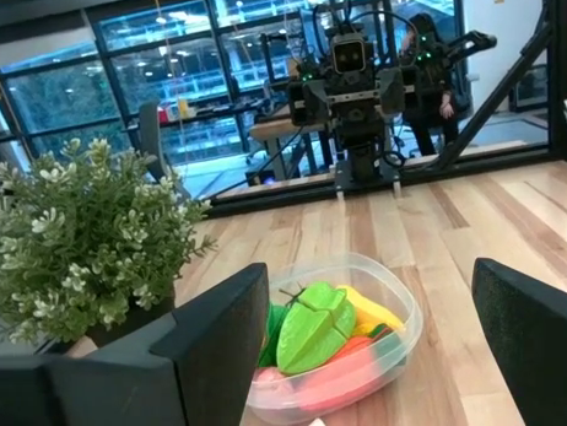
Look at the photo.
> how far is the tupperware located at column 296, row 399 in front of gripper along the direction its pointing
About 121 mm along the axis.
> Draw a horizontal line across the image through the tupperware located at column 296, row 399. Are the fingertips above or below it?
In the image, the fingertips are above the tupperware located at column 296, row 399.
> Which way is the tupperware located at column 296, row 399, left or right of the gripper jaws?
Left, as far as I can tell.
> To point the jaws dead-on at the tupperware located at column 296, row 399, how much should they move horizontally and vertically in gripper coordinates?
Move 36 mm left and 167 mm down.
